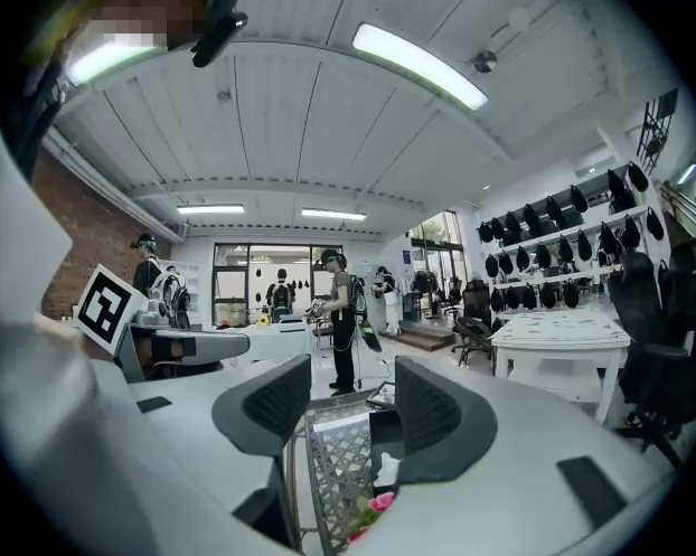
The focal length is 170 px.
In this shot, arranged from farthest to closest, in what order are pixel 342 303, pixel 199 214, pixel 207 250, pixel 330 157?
1. pixel 207 250
2. pixel 199 214
3. pixel 330 157
4. pixel 342 303

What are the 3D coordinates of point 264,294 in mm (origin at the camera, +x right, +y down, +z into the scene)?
(-2163, 442, 4135)

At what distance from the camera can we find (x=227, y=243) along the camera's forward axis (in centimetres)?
387.4

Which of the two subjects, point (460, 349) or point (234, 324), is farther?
point (234, 324)

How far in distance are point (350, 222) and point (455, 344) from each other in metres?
3.519

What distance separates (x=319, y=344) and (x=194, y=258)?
3885 millimetres

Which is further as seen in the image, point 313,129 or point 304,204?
point 304,204

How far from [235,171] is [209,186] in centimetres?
51.1

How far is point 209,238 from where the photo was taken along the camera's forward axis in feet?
12.083

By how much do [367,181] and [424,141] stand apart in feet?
3.634

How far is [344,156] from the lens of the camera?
1.980 metres

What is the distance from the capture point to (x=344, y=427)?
401mm

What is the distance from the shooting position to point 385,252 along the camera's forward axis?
16.279 ft

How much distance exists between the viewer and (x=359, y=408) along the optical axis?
497 mm

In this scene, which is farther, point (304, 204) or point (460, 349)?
point (304, 204)

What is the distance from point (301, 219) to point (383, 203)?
77.31 inches

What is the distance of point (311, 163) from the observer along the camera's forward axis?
2082mm

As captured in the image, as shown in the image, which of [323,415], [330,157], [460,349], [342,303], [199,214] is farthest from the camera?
[199,214]

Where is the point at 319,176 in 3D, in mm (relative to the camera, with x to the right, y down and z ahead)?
(-442, -1571, 2357)

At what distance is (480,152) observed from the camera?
1.693 meters

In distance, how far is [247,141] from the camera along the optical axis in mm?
1516

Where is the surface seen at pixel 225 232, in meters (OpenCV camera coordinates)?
(-3.109, -1.151, 3.672)

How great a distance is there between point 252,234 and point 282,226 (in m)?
0.805
